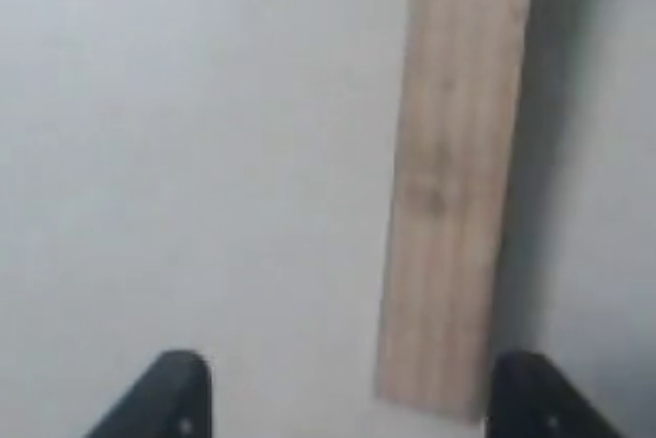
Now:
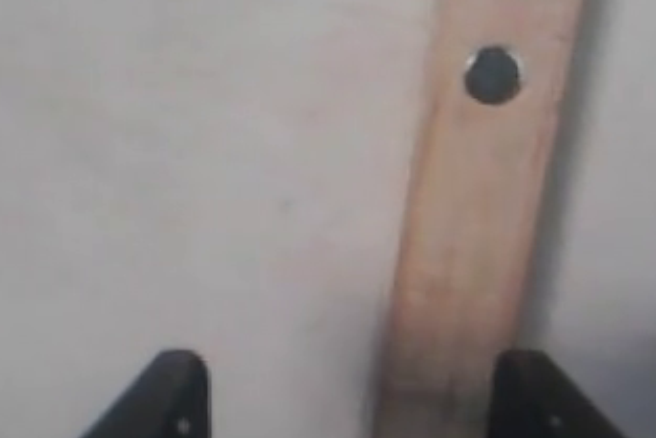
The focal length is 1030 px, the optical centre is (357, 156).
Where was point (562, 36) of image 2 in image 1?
out of view
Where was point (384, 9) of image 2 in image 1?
out of view
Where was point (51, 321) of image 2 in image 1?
out of view
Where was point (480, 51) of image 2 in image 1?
out of view
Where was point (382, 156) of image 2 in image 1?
out of view
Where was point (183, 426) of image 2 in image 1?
on the gripper
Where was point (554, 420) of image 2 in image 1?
on the gripper
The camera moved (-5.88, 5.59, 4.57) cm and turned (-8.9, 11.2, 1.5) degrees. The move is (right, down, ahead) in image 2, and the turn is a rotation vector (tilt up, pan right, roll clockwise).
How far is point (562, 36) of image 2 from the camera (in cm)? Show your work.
Match in image 1: out of view, so can't triangulate
Estimated depth ≈ 13.2 cm
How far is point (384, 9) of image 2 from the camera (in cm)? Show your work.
Match in image 1: out of view, so can't triangulate
Estimated depth ≈ 13.7 cm
